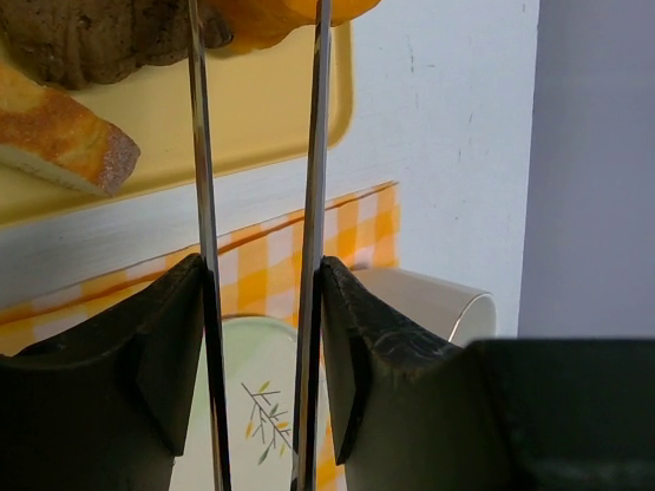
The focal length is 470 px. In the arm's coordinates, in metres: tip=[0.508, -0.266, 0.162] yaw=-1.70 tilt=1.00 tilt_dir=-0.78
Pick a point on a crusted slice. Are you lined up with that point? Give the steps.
Crusted slice: at (15, 113)
Spot straight below the gripper: (97, 216)
Gap right in the picture ≈ -0.056 m
Gap up in the picture ≈ 0.048 m
Picture right, in the arm's axes = (cos(yaw), sin(yaw)) = (cos(-1.70), sin(-1.70)) = (-0.129, -0.992)
Picture up, in the arm's axes = (-sin(yaw), cos(yaw)) = (0.992, -0.129)
Move = gap right * picture right + gap up * picture up = -0.056 * (-0.129, -0.992) + 0.048 * (0.992, -0.129) = (0.055, 0.049) m
Goal = tip + move = (0.508, -0.266) + (0.055, 0.049) = (0.563, -0.217) m
Distance to move = sqrt(0.055^2 + 0.049^2) = 0.074 m
Lined up (within 0.02 m)? 0.074 >= 0.02, so no
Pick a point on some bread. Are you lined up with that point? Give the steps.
Bread: at (38, 129)
Spot straight below the gripper: (97, 216)
Gap right in the picture ≈ -0.049 m
Gap up in the picture ≈ 0.043 m
Picture right, in the arm's axes = (cos(yaw), sin(yaw)) = (cos(-1.70), sin(-1.70)) = (-0.129, -0.992)
Picture up, in the arm's axes = (-sin(yaw), cos(yaw)) = (0.992, -0.129)
Move = gap right * picture right + gap up * picture up = -0.049 * (-0.129, -0.992) + 0.043 * (0.992, -0.129) = (0.049, 0.043) m
Goal = tip + move = (0.508, -0.266) + (0.049, 0.043) = (0.557, -0.223) m
Distance to move = sqrt(0.049^2 + 0.043^2) = 0.065 m
Lined up (within 0.02 m)? 0.065 >= 0.02, so no
